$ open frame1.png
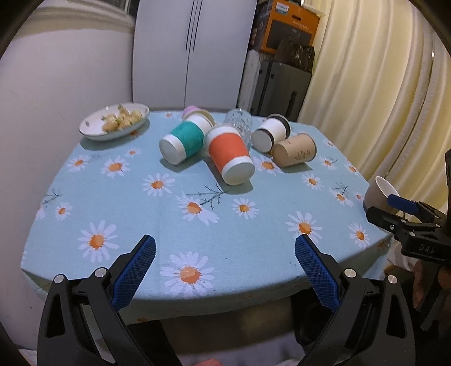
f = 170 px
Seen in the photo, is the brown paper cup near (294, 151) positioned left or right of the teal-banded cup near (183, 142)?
right
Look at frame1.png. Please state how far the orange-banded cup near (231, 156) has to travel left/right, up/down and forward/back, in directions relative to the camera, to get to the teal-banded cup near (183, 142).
left: 8.0 cm; up: 2.9 cm; forward: 2.0 cm
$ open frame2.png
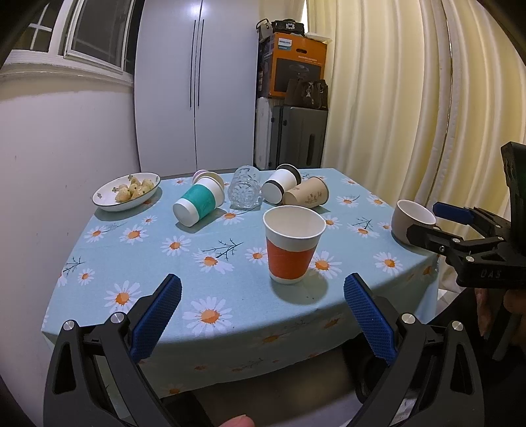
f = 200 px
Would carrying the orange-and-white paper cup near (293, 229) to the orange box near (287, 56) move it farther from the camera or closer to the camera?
farther
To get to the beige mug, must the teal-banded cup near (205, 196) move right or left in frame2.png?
right
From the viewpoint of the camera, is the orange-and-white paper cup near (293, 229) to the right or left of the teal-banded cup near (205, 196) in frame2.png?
right
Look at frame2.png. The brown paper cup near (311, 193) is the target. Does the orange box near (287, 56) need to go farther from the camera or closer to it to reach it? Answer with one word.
closer
